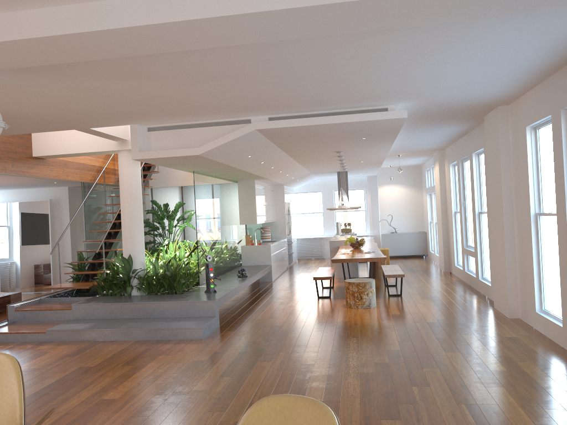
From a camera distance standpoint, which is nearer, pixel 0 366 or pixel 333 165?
pixel 0 366

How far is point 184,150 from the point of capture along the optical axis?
6105mm

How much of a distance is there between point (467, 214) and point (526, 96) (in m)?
3.99

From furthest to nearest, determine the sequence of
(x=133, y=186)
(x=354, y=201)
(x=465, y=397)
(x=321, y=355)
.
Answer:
(x=354, y=201) → (x=133, y=186) → (x=321, y=355) → (x=465, y=397)

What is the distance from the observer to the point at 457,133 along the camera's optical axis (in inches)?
331

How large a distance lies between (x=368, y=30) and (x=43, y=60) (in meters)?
2.21

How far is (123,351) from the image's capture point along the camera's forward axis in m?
5.65

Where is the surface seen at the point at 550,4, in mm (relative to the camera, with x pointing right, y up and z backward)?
(1562, 1218, -2876)

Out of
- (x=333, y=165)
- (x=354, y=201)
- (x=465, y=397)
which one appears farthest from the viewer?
(x=354, y=201)

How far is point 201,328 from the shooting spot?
5989 millimetres

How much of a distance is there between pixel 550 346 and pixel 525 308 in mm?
1045

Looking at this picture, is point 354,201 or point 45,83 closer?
point 45,83

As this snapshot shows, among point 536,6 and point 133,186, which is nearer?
point 536,6

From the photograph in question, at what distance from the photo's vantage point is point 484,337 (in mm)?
5416

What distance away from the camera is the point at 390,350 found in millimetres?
5135

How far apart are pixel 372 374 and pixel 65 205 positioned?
894 centimetres

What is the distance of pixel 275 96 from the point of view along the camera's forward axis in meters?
5.09

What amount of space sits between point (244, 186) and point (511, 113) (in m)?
6.11

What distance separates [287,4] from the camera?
2.74 meters

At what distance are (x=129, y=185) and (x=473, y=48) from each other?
530 cm

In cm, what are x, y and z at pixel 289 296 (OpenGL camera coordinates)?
(10, -150, -873)

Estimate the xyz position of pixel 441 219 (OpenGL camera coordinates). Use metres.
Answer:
(3.53, -0.16, -11.01)

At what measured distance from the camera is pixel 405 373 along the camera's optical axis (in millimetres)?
4377
